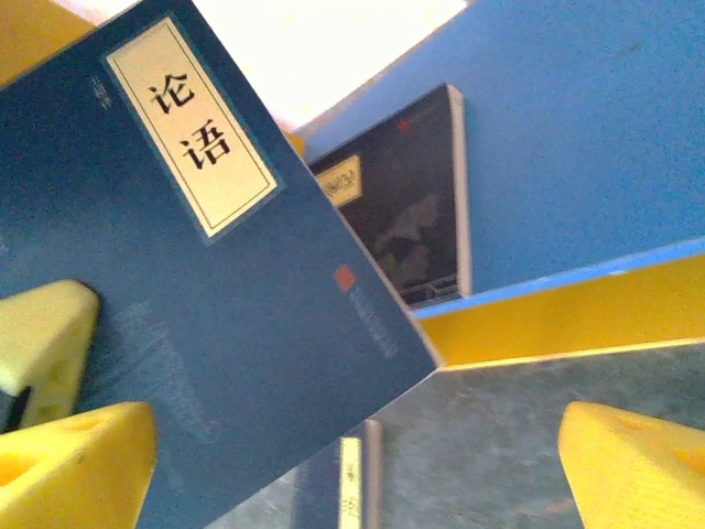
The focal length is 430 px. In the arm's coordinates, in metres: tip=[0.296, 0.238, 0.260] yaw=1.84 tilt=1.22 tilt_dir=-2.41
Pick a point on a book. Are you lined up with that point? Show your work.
Book: pixel (155, 187)
Going straight down, the gripper lands at: (578, 457)
Offset right in the image ≈ -0.063 m
Offset up in the image ≈ 0.085 m
Image right, in the arm's axes = (cos(yaw), sin(yaw)) = (cos(1.84), sin(1.84)) = (-0.266, 0.964)
Image up, in the arm's axes = (-sin(yaw), cos(yaw)) = (-0.964, -0.266)
Move = offset right · image right + offset up · image up = -0.063 · (-0.266, 0.964) + 0.085 · (-0.964, -0.266) = (-0.065, -0.083) m
Target = tip + move = (0.296, 0.238) + (-0.065, -0.083) = (0.231, 0.155) m
Distance to move = √((-0.065)² + (-0.083)²) = 0.105 m
Lined up (within 0.02 m)? 0.105 ≥ 0.02, so no
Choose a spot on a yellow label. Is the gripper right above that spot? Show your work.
Yellow label: pixel (221, 175)
Going straight down, the gripper lands at: (578, 457)
Offset right in the image ≈ -0.042 m
Offset up in the image ≈ 0.085 m
Image right, in the arm's axes = (cos(yaw), sin(yaw)) = (cos(1.84), sin(1.84)) = (-0.266, 0.964)
Image up, in the arm's axes = (-sin(yaw), cos(yaw)) = (-0.964, -0.266)
Move = offset right · image right + offset up · image up = -0.042 · (-0.266, 0.964) + 0.085 · (-0.964, -0.266) = (-0.071, -0.063) m
Target = tip + move = (0.296, 0.238) + (-0.071, -0.063) = (0.225, 0.175) m
Distance to move = √((-0.071)² + (-0.063)²) = 0.095 m
Lined up (within 0.02 m)? 0.095 ≥ 0.02, so no
